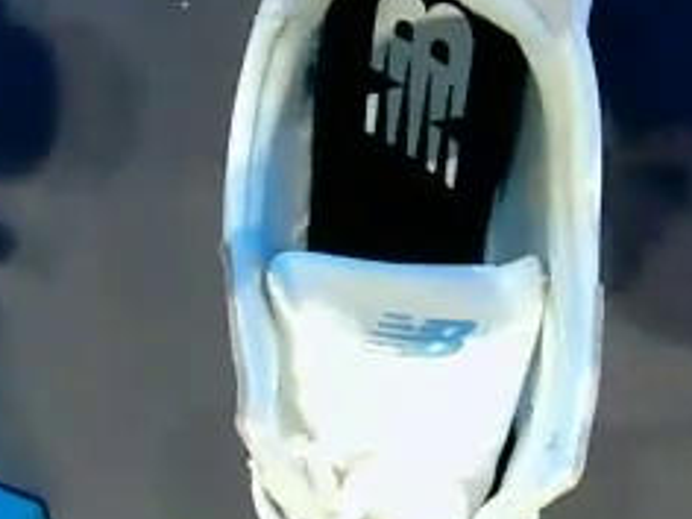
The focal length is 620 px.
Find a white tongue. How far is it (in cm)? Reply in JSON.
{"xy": [409, 356], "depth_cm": 13.9}
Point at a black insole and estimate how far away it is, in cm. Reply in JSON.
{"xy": [420, 77], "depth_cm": 16.5}
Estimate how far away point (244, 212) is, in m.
0.143
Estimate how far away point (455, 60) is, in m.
0.162
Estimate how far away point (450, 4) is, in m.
0.152
